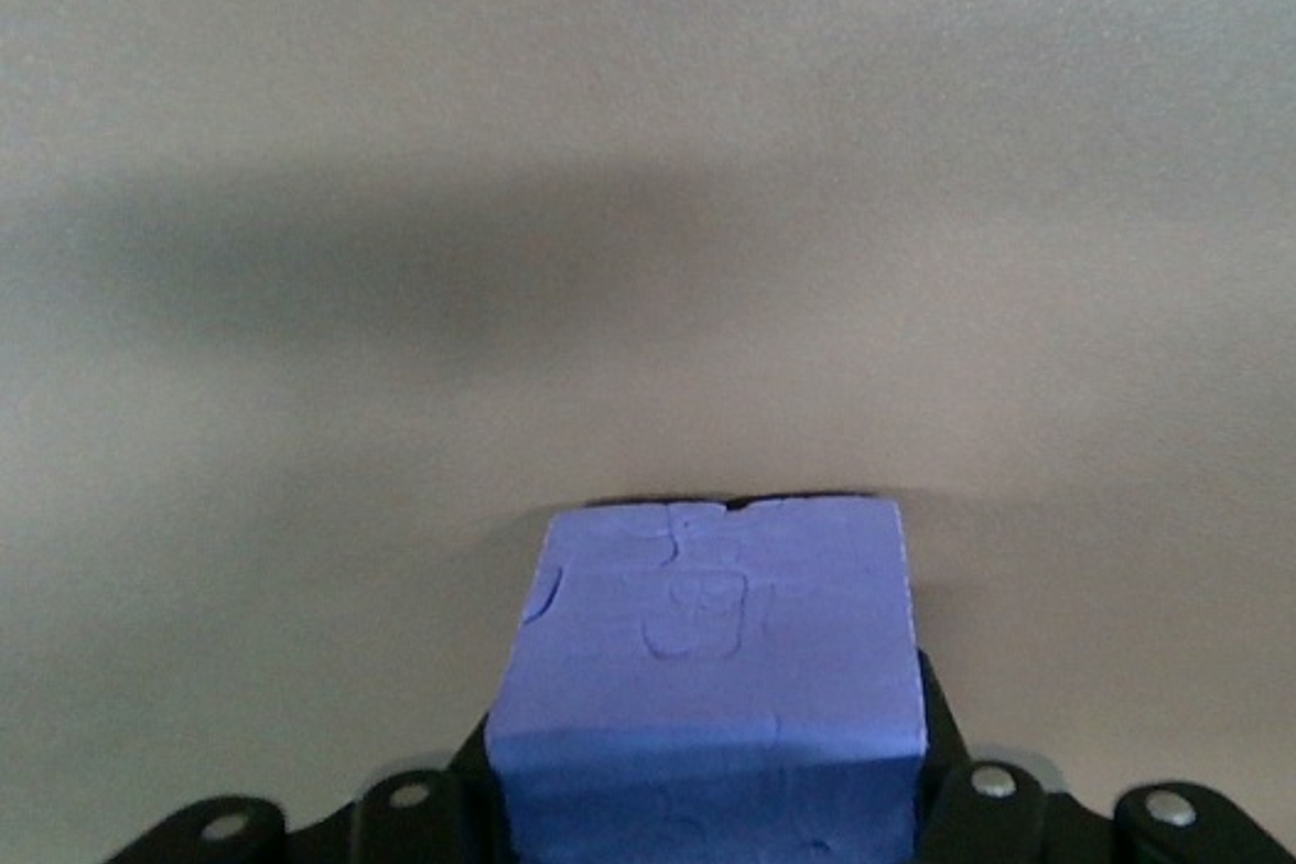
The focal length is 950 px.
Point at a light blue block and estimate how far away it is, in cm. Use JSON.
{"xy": [705, 732], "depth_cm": 11.7}
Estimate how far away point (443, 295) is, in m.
0.162
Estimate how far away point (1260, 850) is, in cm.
9.9
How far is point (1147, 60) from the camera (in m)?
0.150
